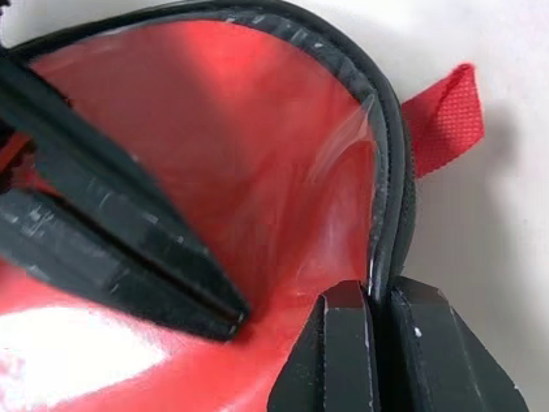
| the spot at pixel column 214, row 147 depth from viewpoint | 12.8 centimeters |
| straight-line distance the spot at pixel column 54, row 101 to the black edging at pixel column 386, row 181 | 7.3 centimeters |
| depth reading for the black edging at pixel column 386, row 181 | 10.1 centimeters |
| the spot at pixel column 492, row 399 z-depth | 6.2 centimeters |
| estimated depth of the spot at pixel column 301, row 65 | 12.7 centimeters |
| the spot at pixel column 54, row 101 depth from viewpoint | 11.7 centimeters |
